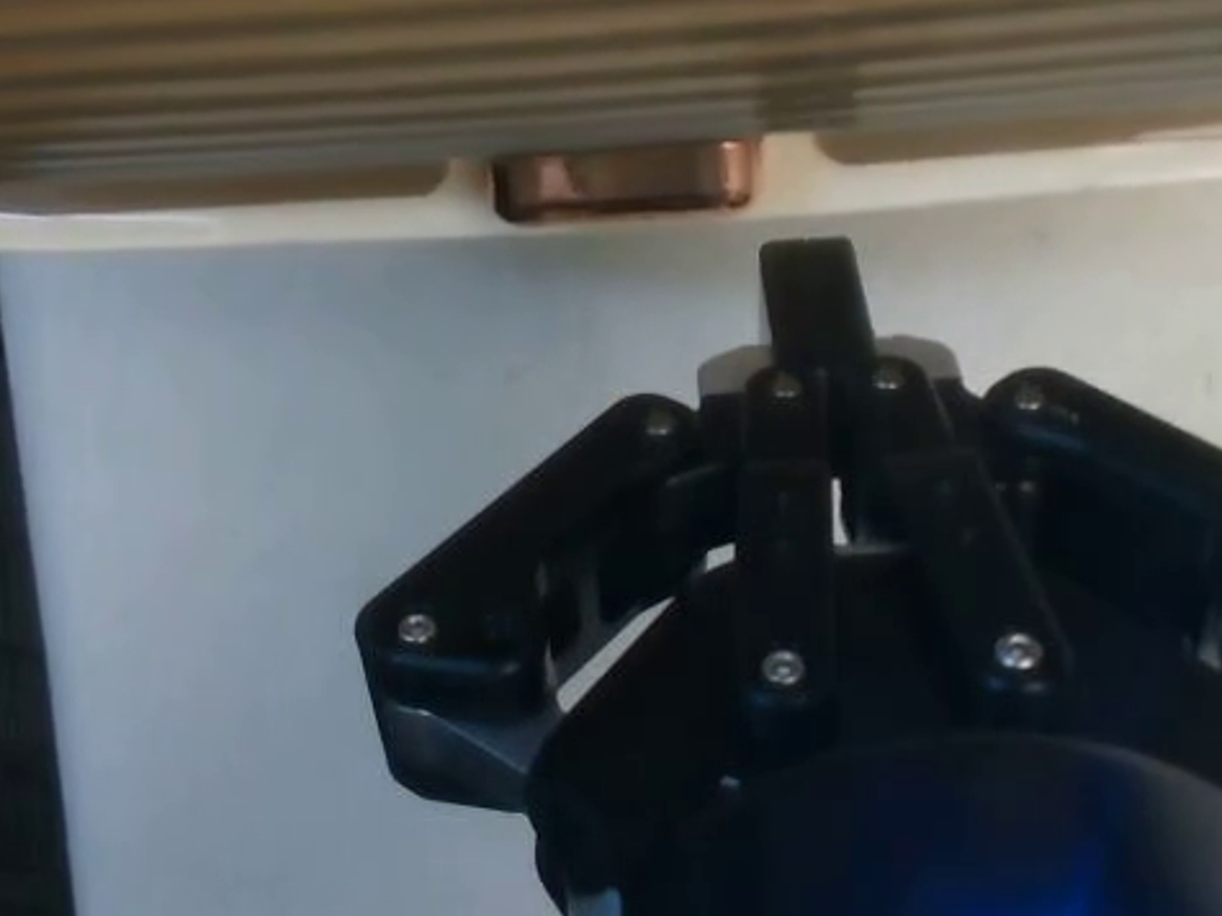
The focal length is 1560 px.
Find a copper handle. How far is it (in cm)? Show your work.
Position in the image: (623, 178)
Opposite edges: (493, 190), (755, 172)
Size in the image = √((755 − 493)² + (190 − 172)²) = 263 px
Real size ≈ 4.4 cm
Depth = focal length × real size ÷ size in the image = 1560 × 4.4 ÷ 263 = 26.1 cm
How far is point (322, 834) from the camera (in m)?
0.487
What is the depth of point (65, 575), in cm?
46.8
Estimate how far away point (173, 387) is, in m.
0.439
